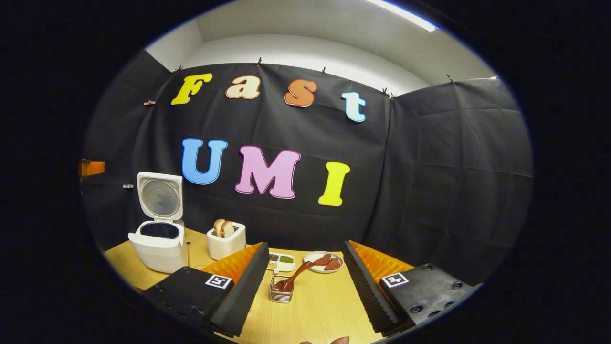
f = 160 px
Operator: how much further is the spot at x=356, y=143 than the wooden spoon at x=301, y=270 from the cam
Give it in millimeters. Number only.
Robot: 553
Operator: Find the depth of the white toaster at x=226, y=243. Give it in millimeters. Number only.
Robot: 513
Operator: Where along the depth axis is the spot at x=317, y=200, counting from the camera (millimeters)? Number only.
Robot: 913
